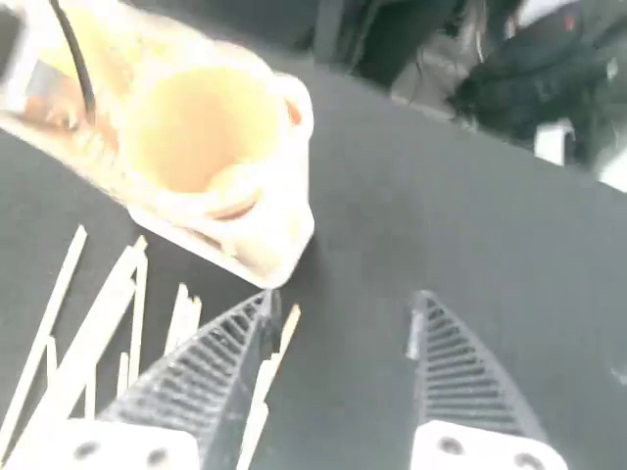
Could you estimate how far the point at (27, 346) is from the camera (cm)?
approximately 30.2 cm

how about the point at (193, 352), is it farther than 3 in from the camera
yes

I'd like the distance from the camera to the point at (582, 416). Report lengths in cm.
approximately 31.3 cm

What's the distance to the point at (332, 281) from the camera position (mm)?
approximately 339 mm

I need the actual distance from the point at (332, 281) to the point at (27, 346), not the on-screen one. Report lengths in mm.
approximately 215 mm

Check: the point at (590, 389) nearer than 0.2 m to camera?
no

